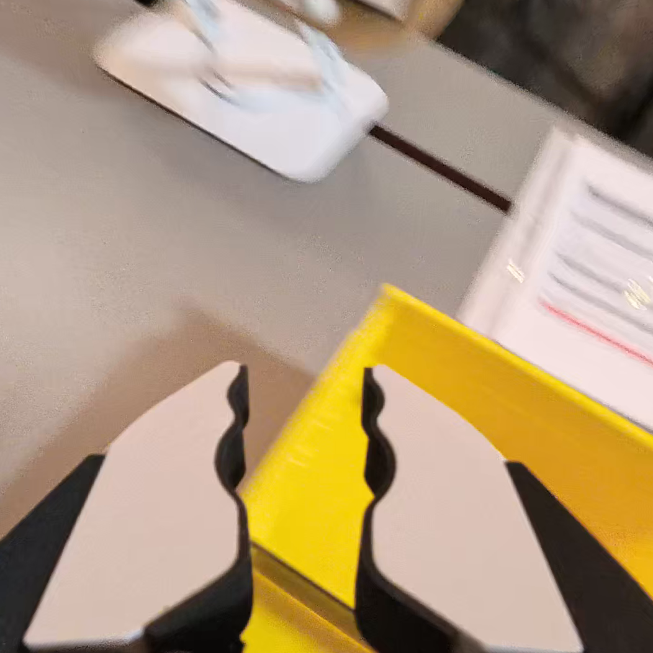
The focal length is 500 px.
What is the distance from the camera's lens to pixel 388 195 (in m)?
0.459

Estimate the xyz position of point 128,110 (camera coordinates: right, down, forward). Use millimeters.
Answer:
(-172, -179, 455)

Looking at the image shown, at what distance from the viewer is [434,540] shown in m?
0.075

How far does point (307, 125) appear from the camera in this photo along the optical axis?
1.580 feet

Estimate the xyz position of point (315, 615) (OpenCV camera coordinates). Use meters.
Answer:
(-0.007, 0.165, 0.261)

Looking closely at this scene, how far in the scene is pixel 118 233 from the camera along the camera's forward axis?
0.384 metres

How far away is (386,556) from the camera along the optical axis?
71 millimetres

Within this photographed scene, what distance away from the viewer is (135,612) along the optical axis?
6.1 centimetres

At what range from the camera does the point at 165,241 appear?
1.271 feet

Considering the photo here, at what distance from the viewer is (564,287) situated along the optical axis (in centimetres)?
43.8

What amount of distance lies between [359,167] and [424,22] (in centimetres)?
15.6

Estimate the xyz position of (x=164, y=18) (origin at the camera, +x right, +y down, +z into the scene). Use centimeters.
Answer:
(-15.8, -28.7, 52.4)

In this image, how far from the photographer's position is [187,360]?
1.104 feet
